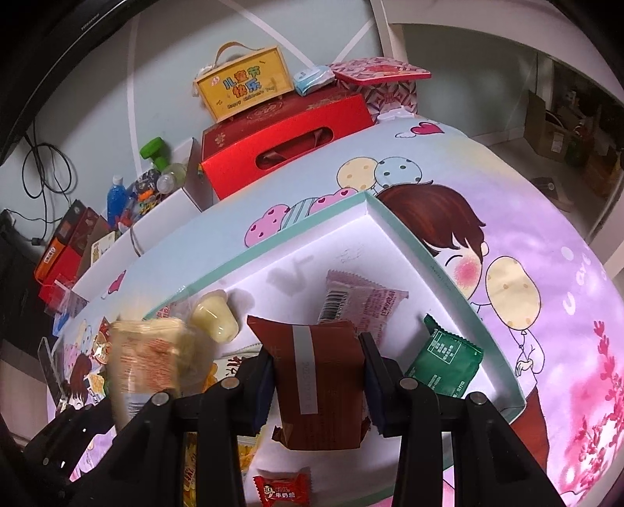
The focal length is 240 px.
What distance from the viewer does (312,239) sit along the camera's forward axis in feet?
0.787

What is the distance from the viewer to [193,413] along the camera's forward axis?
0.065 m

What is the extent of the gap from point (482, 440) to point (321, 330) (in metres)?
0.084

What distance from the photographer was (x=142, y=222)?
1.126ft

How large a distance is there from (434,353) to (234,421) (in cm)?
12.1

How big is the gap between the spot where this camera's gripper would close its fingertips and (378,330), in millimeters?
47

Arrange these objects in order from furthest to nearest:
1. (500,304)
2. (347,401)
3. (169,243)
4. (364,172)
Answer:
(169,243), (364,172), (500,304), (347,401)

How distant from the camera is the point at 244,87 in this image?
15.58 inches

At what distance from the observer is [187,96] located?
420mm

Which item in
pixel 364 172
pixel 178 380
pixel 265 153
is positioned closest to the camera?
pixel 178 380

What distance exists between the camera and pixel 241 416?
6.6cm

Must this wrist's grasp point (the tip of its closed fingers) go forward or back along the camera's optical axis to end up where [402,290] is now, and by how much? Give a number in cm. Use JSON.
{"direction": "forward", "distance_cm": 5.9}

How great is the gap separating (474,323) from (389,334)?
65mm

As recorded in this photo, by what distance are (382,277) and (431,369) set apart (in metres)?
0.093

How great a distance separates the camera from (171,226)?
0.373 metres

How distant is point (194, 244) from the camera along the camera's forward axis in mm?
309

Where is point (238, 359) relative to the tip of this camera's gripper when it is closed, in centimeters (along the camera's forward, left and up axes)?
(4.4, 6.2, -2.9)

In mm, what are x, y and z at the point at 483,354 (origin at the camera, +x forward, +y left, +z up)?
(131, -117, -55)

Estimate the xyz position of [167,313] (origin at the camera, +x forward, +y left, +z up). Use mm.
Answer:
(195, 141, -36)

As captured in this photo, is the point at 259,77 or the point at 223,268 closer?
the point at 223,268

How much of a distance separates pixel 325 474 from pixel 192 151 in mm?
625

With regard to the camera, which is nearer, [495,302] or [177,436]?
[177,436]

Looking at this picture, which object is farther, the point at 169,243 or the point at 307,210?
the point at 169,243

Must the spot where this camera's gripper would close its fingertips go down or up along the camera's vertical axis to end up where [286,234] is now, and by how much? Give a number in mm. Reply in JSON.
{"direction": "up", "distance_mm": 76}

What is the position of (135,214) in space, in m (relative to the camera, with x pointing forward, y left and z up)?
(0.469, 0.456, 0.154)

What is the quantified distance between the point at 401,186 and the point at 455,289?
138 millimetres

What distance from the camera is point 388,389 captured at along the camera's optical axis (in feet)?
0.249
